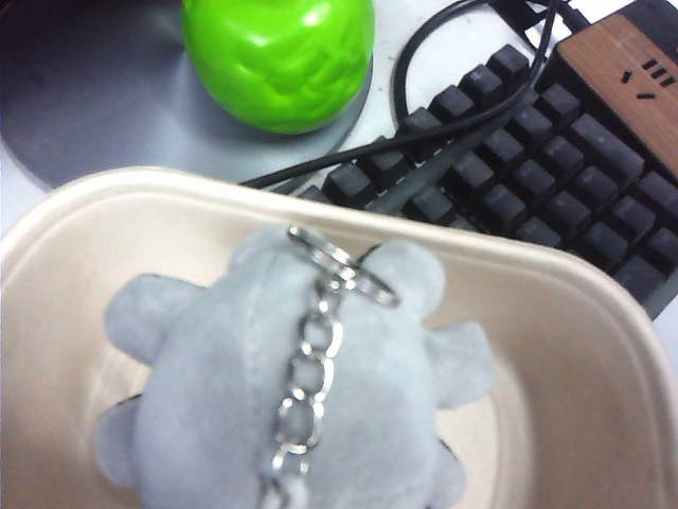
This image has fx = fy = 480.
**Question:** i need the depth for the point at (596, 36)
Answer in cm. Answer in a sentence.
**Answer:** Relative to the camera, the point at (596, 36) sits at a depth of 24.7cm.

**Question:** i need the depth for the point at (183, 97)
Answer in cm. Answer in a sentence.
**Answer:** Relative to the camera, the point at (183, 97) sits at a depth of 24.7cm.

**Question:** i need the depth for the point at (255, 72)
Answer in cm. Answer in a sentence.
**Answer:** Relative to the camera, the point at (255, 72) sits at a depth of 18.5cm.

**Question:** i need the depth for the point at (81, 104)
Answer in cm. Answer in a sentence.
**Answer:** Relative to the camera, the point at (81, 104) sits at a depth of 24.2cm.

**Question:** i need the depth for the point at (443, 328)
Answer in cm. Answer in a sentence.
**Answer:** Relative to the camera, the point at (443, 328) sits at a depth of 11.6cm.

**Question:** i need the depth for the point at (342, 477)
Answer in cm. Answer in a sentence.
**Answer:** Relative to the camera, the point at (342, 477) sits at a depth of 8.2cm.

